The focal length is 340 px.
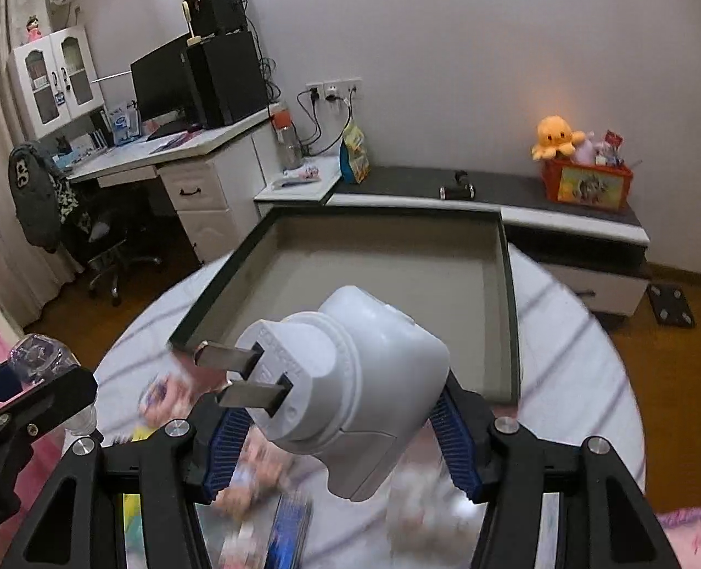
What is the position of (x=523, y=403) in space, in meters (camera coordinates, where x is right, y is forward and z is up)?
(0.139, 0.234, -0.096)

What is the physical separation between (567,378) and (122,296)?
2078mm

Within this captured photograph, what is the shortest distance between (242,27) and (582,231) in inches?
58.78

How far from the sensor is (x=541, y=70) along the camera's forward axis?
3.001ft

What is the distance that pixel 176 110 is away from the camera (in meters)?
1.366

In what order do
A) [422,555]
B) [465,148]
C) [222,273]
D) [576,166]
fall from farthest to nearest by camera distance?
[465,148]
[576,166]
[222,273]
[422,555]

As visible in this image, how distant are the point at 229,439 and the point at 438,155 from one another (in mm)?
1412

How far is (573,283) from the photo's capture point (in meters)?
1.008

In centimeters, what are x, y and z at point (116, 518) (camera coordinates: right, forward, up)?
(-5.4, 5.0, -5.6)

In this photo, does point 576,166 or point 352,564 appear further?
point 576,166

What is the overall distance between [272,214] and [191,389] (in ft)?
0.788

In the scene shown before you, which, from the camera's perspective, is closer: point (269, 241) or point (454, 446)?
point (454, 446)

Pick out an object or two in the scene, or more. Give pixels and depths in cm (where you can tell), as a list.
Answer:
- jar [40, 357]
- blue box [287, 544]: 17.1 cm
- low cabinet [537, 209]: 100.4 cm
- white plug adapter [351, 395]: 7.1 cm
- toy basket [587, 181]: 92.8 cm
- desk [172, 154]: 105.5 cm

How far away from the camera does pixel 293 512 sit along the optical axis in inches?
7.45

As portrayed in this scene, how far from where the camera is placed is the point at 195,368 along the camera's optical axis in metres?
0.273

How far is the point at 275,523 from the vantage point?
0.599 feet

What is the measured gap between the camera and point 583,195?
3.161 feet

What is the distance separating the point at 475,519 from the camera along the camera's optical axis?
146 mm
